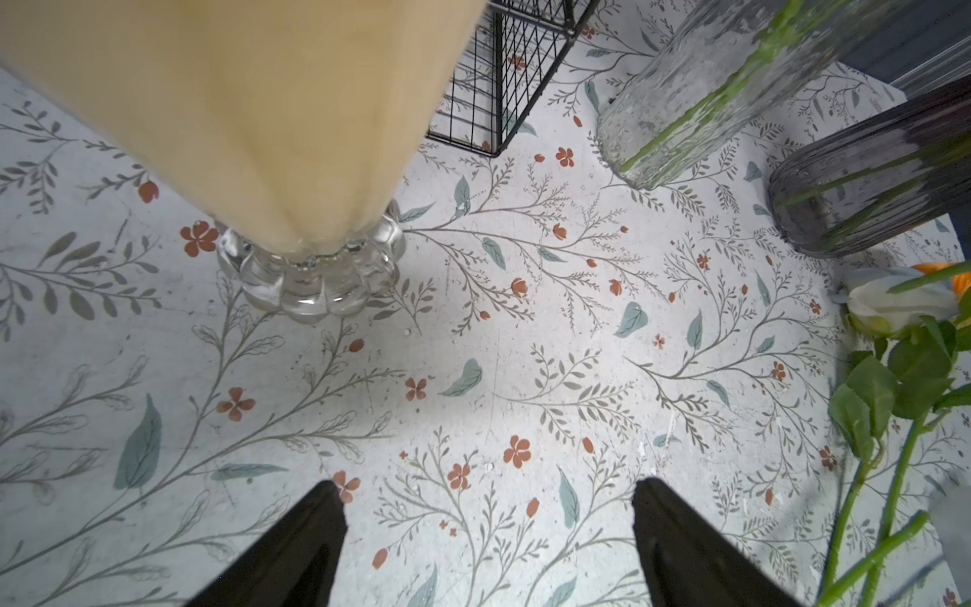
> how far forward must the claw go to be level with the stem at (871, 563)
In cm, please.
Approximately 7 centimeters
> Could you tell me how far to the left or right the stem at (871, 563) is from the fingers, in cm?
Right 27 centimeters
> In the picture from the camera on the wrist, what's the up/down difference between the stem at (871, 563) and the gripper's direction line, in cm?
Down 17 centimeters
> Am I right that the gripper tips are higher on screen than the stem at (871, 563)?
Yes
